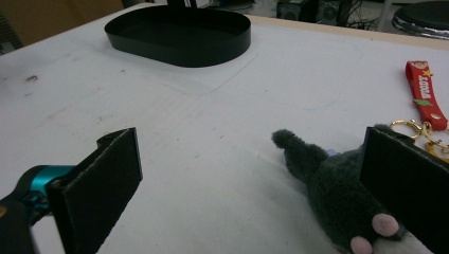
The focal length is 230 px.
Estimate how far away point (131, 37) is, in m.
0.453
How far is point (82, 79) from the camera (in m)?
0.350
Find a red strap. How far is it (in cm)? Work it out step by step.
Location: (424, 92)
Edges: (413, 99), (433, 93)
Size in the image = √((433 − 413)² + (99 − 93)²) = 21 px
Physical size ≈ 2.2 cm
Depth = focal length × physical size / size in the image = 230 × 2.2 / 21 = 24.1 cm
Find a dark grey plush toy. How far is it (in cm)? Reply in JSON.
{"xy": [339, 195], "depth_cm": 12.5}
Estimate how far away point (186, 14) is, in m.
0.465
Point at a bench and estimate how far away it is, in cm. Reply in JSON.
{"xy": [201, 131], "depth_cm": 23.5}
